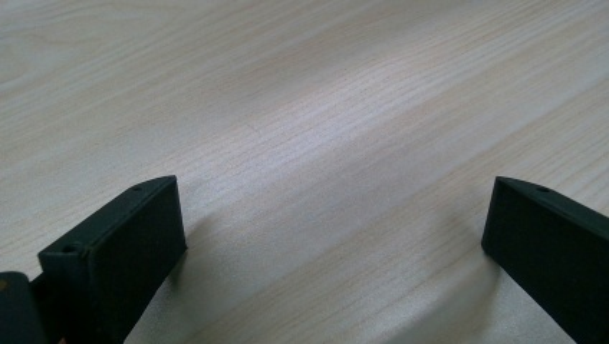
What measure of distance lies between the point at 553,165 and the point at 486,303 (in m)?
0.058

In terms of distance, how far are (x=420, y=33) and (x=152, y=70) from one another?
11.9cm

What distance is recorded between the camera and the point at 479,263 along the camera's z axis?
0.099 m

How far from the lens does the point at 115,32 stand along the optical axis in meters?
0.141

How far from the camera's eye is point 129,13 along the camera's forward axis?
5.77 inches

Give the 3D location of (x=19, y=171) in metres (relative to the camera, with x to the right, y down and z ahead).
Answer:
(-0.103, 0.000, 0.112)

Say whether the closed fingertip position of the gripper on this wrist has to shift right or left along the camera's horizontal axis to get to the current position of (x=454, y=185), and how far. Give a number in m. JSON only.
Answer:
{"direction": "right", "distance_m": 0.043}

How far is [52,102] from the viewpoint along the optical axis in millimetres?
125

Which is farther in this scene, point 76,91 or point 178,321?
point 76,91

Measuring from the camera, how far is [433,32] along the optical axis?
142 millimetres

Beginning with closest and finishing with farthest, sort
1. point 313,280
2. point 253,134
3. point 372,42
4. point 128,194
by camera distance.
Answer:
1. point 128,194
2. point 313,280
3. point 253,134
4. point 372,42

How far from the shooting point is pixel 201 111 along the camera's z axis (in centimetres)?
12.3

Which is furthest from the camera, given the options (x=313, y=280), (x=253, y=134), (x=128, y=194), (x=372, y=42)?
(x=372, y=42)

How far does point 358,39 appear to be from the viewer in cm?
14.0

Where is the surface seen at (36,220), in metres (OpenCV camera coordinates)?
(-0.090, 0.016, 0.104)

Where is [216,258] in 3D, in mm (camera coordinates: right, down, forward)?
(-28, 28, 100)

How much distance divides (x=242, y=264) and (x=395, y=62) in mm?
103

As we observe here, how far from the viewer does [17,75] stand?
0.130 metres

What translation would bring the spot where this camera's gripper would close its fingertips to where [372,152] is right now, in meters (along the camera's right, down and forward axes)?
(0.016, -0.015, 0.002)

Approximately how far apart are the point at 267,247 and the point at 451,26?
0.129 m

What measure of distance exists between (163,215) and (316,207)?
0.049 meters

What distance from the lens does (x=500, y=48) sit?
0.138m

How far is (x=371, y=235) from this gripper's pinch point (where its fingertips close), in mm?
21

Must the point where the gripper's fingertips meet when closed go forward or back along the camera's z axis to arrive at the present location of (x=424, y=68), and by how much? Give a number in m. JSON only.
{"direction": "forward", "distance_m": 0.019}

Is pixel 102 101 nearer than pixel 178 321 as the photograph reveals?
No

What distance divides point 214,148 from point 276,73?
1.65 inches

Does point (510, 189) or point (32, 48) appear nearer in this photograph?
point (510, 189)
